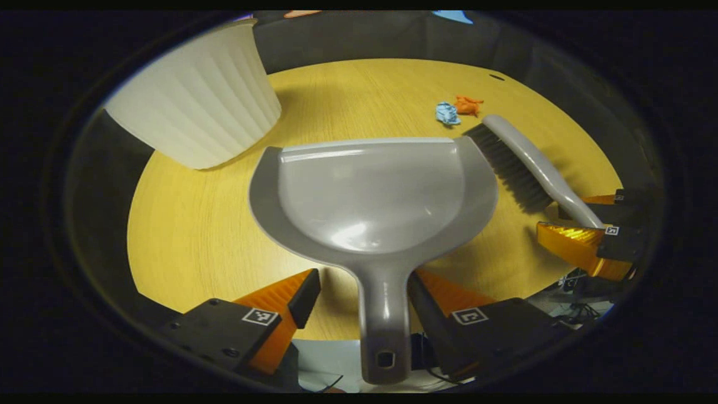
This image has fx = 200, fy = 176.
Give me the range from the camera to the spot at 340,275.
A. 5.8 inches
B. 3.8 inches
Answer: A
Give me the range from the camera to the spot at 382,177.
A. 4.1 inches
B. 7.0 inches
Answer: B
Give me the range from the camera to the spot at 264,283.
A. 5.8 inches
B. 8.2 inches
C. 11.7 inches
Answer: A
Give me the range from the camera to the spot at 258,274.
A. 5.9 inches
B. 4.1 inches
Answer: A
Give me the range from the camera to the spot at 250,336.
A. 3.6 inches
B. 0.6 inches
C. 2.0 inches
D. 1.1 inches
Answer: C
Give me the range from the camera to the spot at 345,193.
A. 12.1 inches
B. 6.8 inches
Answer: B
